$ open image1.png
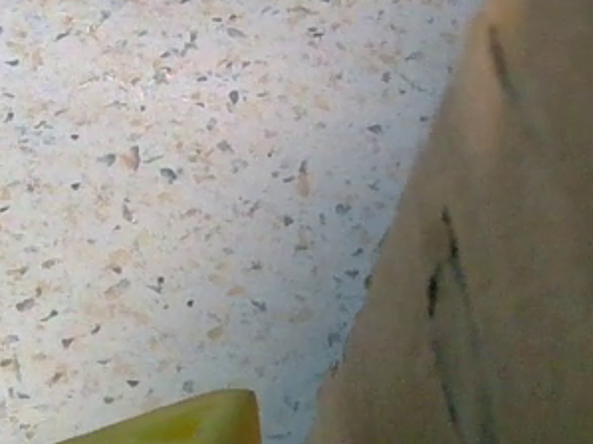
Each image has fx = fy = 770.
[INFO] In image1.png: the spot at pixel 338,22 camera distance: 0.20 m
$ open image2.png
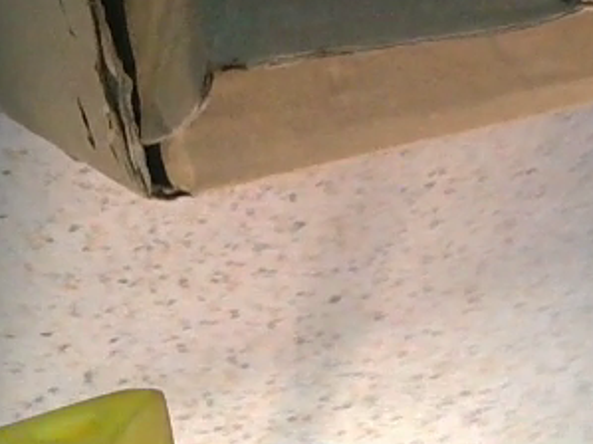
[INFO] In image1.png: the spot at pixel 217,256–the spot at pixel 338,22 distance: 0.07 m
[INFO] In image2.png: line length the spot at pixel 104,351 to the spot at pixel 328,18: 0.21 m
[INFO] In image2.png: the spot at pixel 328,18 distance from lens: 0.12 m
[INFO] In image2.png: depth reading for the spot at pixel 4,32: 0.23 m
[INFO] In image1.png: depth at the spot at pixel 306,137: 0.19 m
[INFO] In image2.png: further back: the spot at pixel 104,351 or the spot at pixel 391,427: the spot at pixel 391,427
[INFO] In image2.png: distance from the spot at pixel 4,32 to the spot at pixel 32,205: 0.07 m
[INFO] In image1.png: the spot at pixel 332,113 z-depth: 0.19 m
